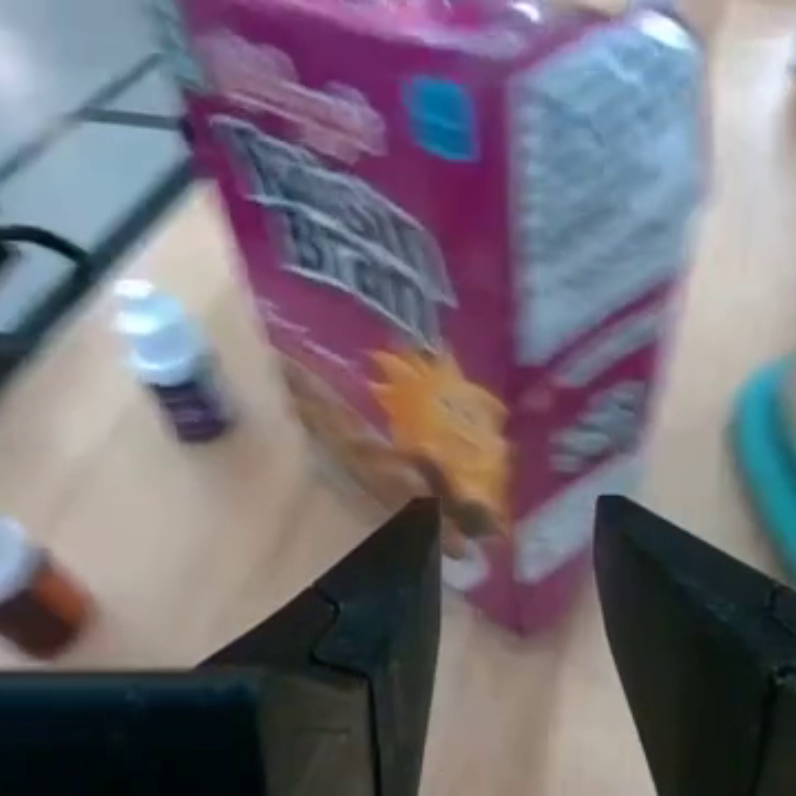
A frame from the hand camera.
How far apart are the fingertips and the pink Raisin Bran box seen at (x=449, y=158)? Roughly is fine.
Around 0.05 metres, I'd say.
